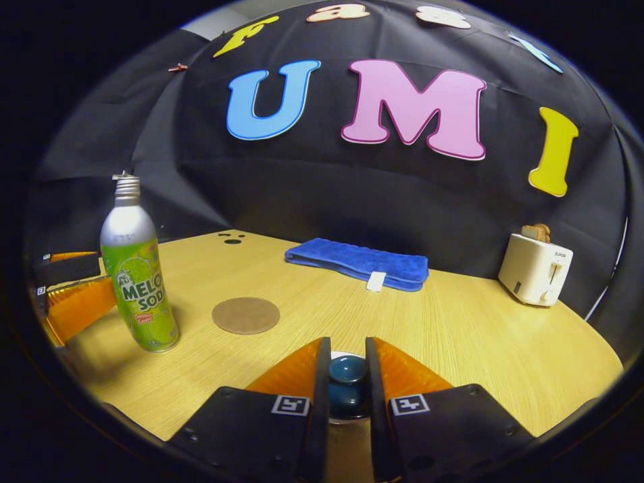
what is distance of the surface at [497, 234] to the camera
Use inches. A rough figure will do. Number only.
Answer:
19
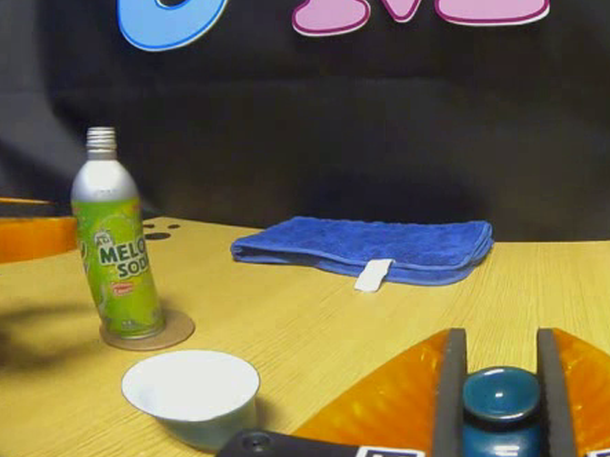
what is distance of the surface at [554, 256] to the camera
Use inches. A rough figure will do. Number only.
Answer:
21
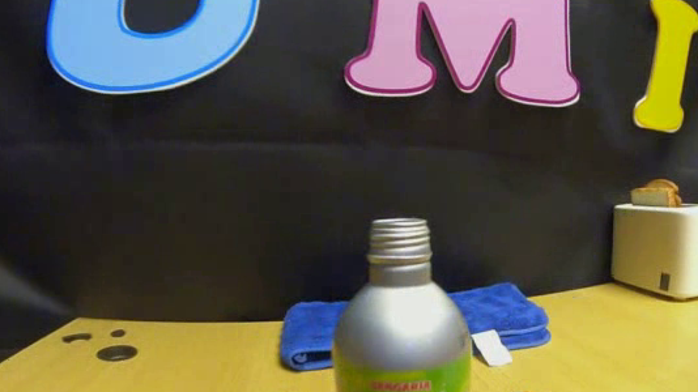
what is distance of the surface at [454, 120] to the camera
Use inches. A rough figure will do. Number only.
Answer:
21
